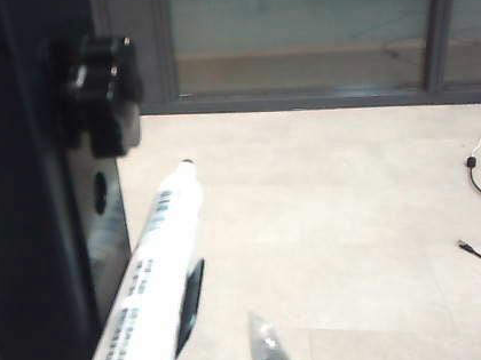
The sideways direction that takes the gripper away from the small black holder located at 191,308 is left.
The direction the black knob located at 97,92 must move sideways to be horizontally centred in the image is right.
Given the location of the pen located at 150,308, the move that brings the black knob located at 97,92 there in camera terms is 0.8 cm right, 4.2 cm down and 2.0 cm forward.
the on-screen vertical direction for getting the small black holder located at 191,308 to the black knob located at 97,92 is up
